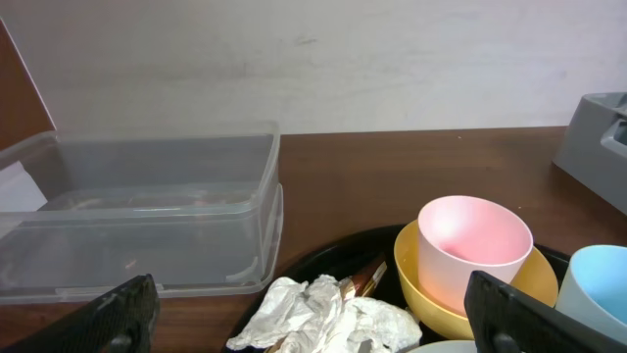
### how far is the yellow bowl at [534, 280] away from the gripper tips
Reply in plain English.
Measured from the fingertips, the yellow bowl is 24.2 cm away.

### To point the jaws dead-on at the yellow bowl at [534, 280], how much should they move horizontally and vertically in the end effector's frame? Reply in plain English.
The in-plane displacement from the gripper axis to the yellow bowl at [534, 280] amounts to 17.7 cm right and 11.3 cm down.

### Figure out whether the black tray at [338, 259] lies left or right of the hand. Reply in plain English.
The black tray lies to the gripper's right.

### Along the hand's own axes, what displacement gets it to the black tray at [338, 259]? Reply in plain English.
Measured from the fingertips in the gripper frame, the black tray at [338, 259] lies 2.5 cm right, 14.4 cm down and 18.3 cm forward.

